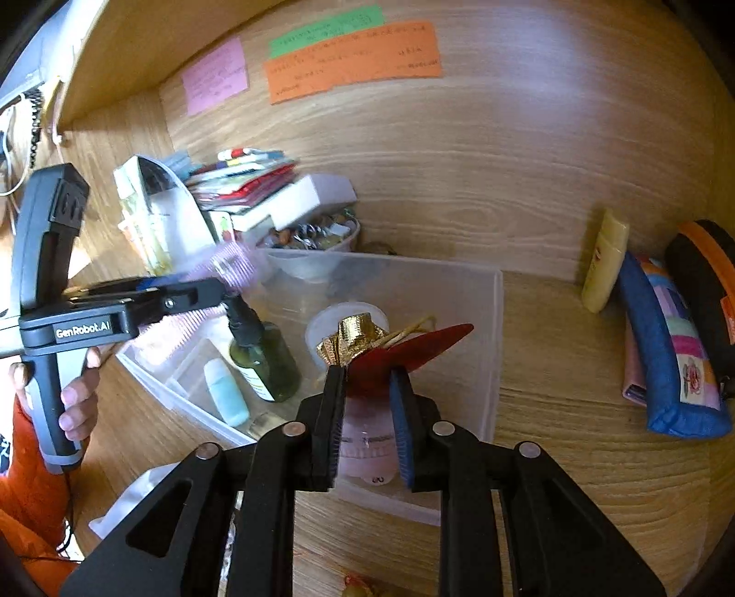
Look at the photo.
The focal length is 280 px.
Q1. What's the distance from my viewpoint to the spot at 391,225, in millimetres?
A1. The depth is 326 millimetres.

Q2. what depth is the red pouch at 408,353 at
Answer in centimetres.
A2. It's roughly 12.0 centimetres from the lens.

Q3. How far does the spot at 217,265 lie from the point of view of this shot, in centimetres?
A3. 17.9 centimetres, roughly.

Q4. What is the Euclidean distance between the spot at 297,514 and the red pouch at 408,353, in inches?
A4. That's roughly 5.0 inches.

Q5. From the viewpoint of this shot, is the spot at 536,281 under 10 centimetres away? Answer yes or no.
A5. no

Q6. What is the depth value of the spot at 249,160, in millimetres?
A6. Looks like 285 millimetres.

